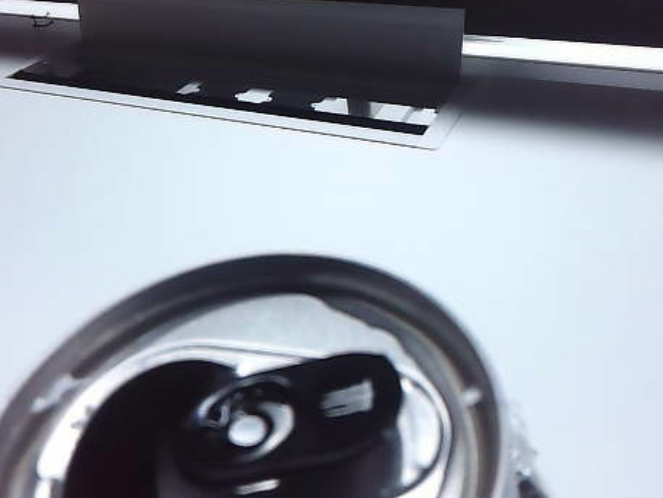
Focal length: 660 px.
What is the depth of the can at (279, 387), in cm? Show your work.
Real size ~ 18.4 cm
Edge pixels: (22, 387), (495, 387)
Apparent size = 495 - 22 = 473 px
Distance = focal length * real size / apparent size = 660 * 18.4 / 473 = 25.7 cm
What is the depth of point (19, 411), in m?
0.251
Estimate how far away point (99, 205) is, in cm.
37.5
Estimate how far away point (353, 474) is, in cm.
22.4
